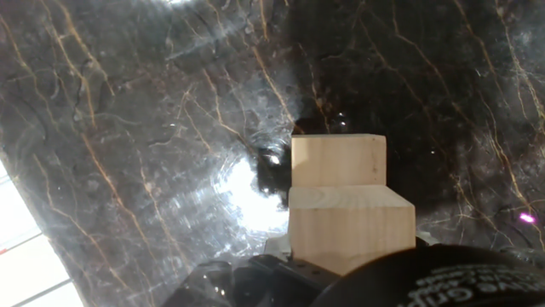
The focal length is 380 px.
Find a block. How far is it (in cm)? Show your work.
Position in the image: (337, 160)
Opposite edges: (292, 161), (385, 159)
Apparent size = √((385 - 292)² + (161 - 159)²) = 93 px
Physical size ≈ 5.7 cm
Distance = focal length × physical size / apparent size = 380 × 5.7 / 93 = 23.3 cm
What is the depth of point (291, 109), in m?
0.293
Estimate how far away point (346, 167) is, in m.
0.239
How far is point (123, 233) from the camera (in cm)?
30.4
